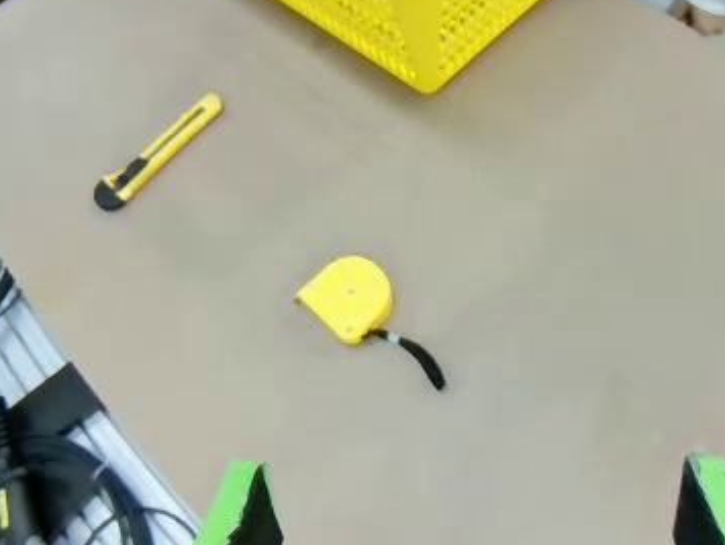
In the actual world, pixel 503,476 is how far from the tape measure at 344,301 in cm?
Best guess: 16.9 cm.
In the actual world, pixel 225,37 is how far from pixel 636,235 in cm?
Best guess: 43.3 cm.
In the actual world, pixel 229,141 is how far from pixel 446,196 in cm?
Best guess: 20.3 cm.
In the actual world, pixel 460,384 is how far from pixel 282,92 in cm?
Best guess: 31.3 cm.
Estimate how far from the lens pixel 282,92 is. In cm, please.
Maybe 65.9 cm.
